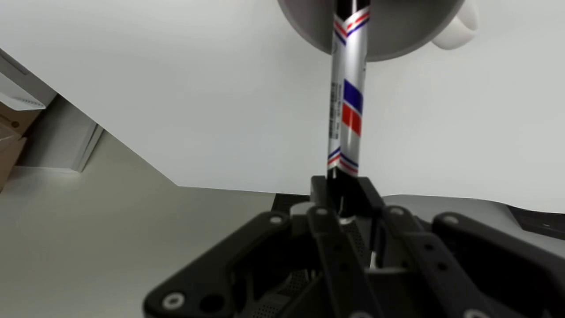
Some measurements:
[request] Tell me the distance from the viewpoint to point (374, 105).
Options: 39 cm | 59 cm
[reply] 39 cm
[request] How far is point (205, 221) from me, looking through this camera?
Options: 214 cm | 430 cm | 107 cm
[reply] 107 cm
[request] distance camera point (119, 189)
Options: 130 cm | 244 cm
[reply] 130 cm
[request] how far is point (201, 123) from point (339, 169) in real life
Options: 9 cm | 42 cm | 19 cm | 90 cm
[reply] 42 cm
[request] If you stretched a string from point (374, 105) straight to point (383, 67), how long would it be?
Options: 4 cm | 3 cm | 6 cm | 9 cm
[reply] 6 cm
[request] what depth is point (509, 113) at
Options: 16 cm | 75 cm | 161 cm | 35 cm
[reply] 35 cm
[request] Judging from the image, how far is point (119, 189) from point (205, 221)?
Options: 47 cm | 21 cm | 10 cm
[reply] 47 cm
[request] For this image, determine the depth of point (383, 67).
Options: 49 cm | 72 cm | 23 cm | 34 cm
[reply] 34 cm
